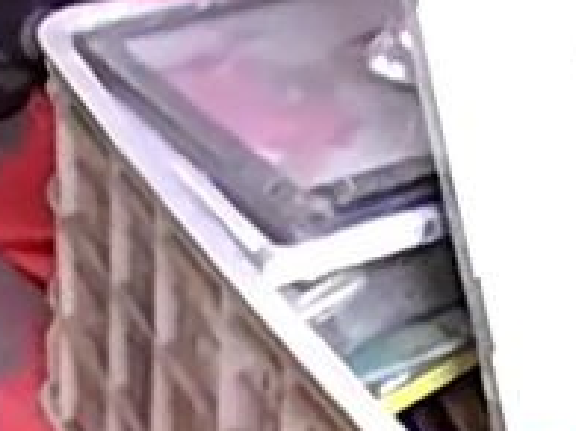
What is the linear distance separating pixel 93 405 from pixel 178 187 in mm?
263

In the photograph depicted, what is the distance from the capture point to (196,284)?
100.1 centimetres

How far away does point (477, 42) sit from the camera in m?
0.958

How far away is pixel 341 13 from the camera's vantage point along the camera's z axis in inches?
45.20

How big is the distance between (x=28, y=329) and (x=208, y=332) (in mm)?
411

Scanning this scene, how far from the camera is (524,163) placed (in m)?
0.946

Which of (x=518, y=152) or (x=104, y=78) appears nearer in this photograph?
(x=518, y=152)

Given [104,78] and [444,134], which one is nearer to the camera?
[444,134]

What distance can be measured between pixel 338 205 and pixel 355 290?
86mm

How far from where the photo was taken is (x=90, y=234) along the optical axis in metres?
1.127

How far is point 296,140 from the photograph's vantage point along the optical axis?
0.997 meters

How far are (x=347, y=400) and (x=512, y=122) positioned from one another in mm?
187

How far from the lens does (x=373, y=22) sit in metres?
1.134

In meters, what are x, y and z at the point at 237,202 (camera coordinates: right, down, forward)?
(-0.027, -0.007, 0.958)

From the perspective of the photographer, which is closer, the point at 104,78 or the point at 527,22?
the point at 527,22

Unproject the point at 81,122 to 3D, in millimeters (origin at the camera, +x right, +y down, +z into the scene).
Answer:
(-129, -58, 1118)

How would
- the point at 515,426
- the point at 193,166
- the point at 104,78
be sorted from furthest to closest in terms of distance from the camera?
the point at 104,78, the point at 193,166, the point at 515,426

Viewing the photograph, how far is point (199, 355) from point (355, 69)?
0.674 feet

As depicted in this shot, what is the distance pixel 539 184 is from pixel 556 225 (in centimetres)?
2.3

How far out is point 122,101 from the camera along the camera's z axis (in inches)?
42.51

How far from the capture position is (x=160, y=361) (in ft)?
3.458

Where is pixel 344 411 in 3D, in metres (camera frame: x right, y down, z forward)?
(0.026, 0.093, 0.867)

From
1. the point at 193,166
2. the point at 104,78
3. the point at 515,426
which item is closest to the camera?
the point at 515,426
